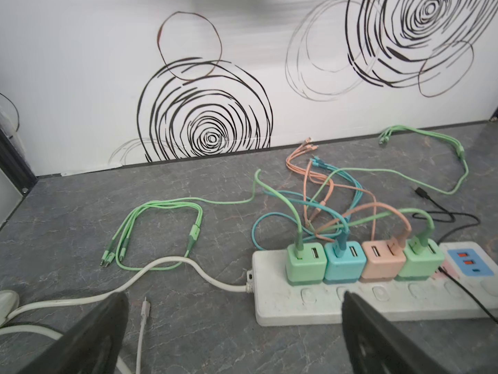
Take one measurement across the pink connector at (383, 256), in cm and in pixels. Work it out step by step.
Actual size ~ 4.6 cm
Endpoints: (383, 240), (383, 281)
Size in pixels = 281 - 240 = 41 px
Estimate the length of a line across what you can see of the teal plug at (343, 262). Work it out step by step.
Actual size ~ 4.1 cm
Endpoints: (327, 262), (365, 262)
Size in pixels = 365 - 327 = 38 px
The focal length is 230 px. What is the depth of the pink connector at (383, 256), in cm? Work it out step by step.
Distance = focal length * actual size / size in pixels = 230 * 4.6 / 41 = 25.8 cm
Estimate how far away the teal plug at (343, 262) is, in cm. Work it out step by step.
Distance = focal length * actual size / size in pixels = 230 * 4.1 / 38 = 24.8 cm
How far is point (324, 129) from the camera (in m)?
0.583
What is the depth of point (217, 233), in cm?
37.7
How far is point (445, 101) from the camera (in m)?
0.579
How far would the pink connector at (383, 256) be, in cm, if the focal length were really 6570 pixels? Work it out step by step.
Distance = focal length * actual size / size in pixels = 6570 * 4.6 / 41 = 737.1 cm
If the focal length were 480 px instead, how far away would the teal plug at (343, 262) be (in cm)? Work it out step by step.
Distance = focal length * actual size / size in pixels = 480 * 4.1 / 38 = 51.8 cm
